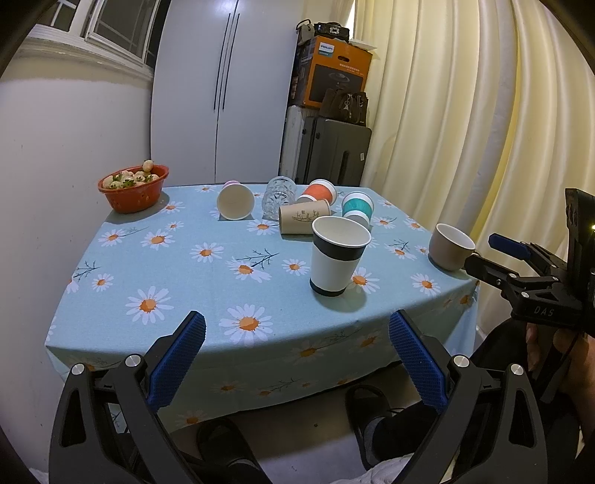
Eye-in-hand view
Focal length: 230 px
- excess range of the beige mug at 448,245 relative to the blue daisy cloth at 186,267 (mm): 63
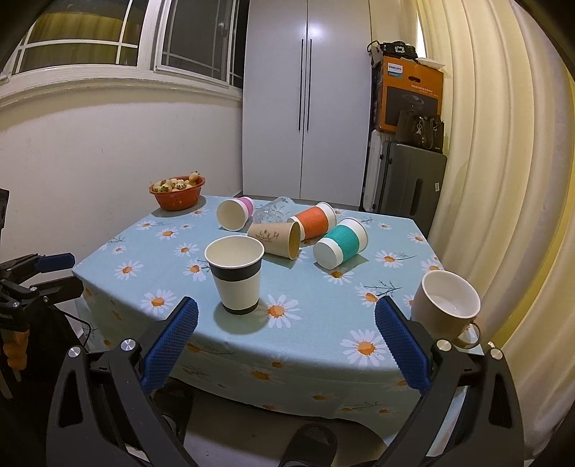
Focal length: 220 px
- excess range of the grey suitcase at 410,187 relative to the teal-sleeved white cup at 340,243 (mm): 733
